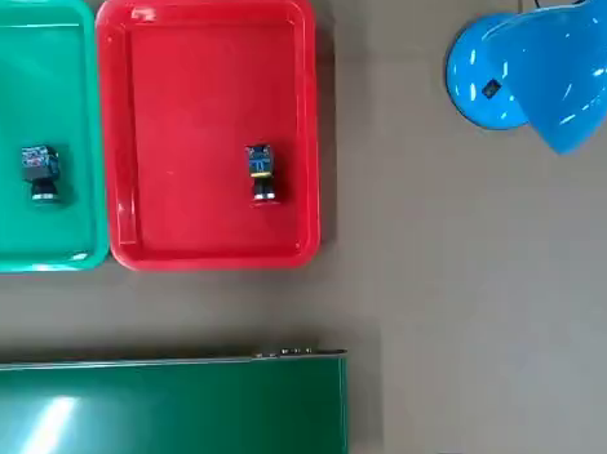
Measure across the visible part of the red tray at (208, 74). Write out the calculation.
True size ≈ 26.0 cm
Opposite edges: (105, 133), (317, 127)
Size in pixels = √((317 − 105)² + (133 − 127)²) = 212 px
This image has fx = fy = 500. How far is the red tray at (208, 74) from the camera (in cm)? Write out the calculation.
Distance from the camera = focal length × true size / size in pixels = 500 × 26.0 / 212 = 61.3 cm
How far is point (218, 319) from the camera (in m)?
0.662
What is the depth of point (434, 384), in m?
0.670
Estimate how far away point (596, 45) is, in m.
0.326
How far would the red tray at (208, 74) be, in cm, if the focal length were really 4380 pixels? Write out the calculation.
Distance from the camera = focal length × true size / size in pixels = 4380 × 26.0 / 212 = 537.2 cm
